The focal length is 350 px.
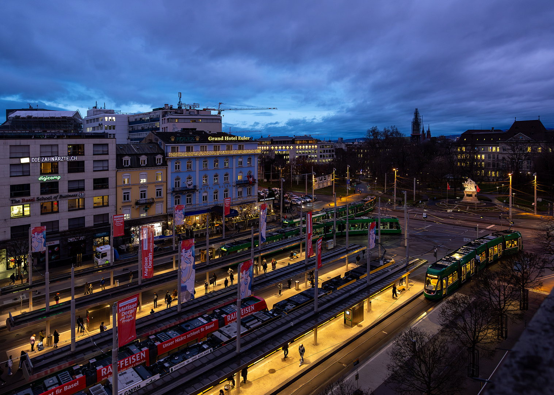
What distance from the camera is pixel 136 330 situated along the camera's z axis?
26828 mm

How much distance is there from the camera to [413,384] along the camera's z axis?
69.9ft

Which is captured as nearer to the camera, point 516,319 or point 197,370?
point 197,370

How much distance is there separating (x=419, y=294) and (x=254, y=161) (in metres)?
43.2

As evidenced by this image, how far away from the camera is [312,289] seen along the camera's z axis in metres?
33.3

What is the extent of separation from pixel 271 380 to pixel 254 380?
123cm

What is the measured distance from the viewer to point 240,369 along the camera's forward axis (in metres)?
20.7

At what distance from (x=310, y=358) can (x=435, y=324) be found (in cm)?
1266

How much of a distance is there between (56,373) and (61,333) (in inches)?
420

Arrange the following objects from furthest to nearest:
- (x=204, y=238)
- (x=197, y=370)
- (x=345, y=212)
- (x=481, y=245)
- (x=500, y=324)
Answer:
1. (x=345, y=212)
2. (x=204, y=238)
3. (x=481, y=245)
4. (x=500, y=324)
5. (x=197, y=370)

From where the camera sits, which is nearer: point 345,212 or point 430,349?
point 430,349

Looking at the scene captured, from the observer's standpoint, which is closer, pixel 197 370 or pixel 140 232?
pixel 197 370

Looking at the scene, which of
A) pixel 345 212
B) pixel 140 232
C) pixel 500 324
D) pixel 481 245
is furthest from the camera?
pixel 345 212

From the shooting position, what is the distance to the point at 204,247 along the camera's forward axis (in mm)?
48250

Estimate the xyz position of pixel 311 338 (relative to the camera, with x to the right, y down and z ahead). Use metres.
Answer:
(2.97, 12.17, 29.83)

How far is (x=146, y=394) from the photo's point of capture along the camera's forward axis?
18641mm

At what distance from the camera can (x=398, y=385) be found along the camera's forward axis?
77.7 feet

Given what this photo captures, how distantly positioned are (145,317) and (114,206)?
2841 centimetres

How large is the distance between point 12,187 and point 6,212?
3.20 m

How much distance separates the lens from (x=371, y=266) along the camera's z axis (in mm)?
40000

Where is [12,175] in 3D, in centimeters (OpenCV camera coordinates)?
(-3359, -276, 4384)

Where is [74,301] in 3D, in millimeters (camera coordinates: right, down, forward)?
(-15425, 7935, 26266)

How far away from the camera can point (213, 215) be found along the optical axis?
6166cm
